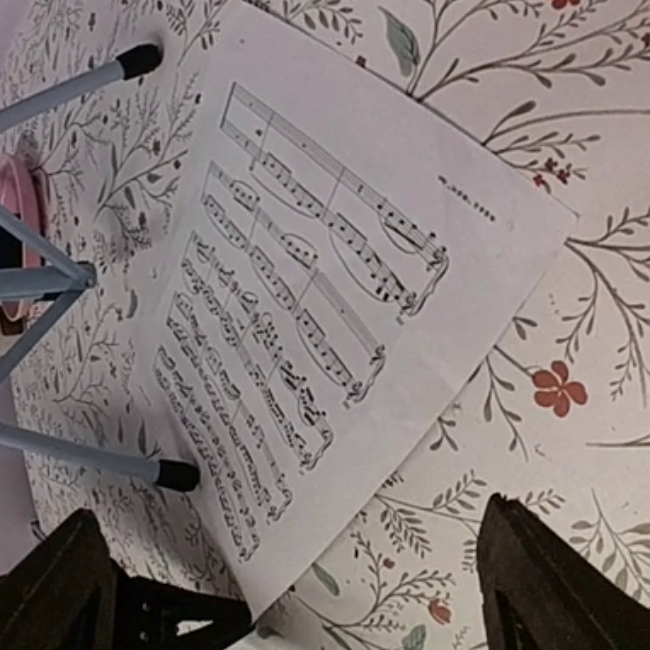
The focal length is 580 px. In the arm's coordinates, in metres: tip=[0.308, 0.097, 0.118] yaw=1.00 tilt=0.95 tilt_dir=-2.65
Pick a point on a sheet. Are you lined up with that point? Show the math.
Sheet: at (359, 249)
Where the gripper would land if it went straight down: (570, 394)
Gap right in the picture ≈ -0.092 m
Gap up in the picture ≈ 0.044 m
Picture right, in the arm's axes = (cos(yaw), sin(yaw)) = (cos(1.00), sin(1.00)) = (0.540, 0.841)
Picture up, in the arm's axes = (-sin(yaw), cos(yaw)) = (-0.841, 0.540)
Move = gap right × picture right + gap up × picture up = -0.092 × (0.540, 0.841) + 0.044 × (-0.841, 0.540) = (-0.087, -0.054) m
Target = tip + move = (0.308, 0.097) + (-0.087, -0.054) = (0.221, 0.043) m
Distance to move = √((-0.087)² + (-0.054)²) = 0.102 m
Lined up (within 0.02 m)? 0.102 ≥ 0.02, so no
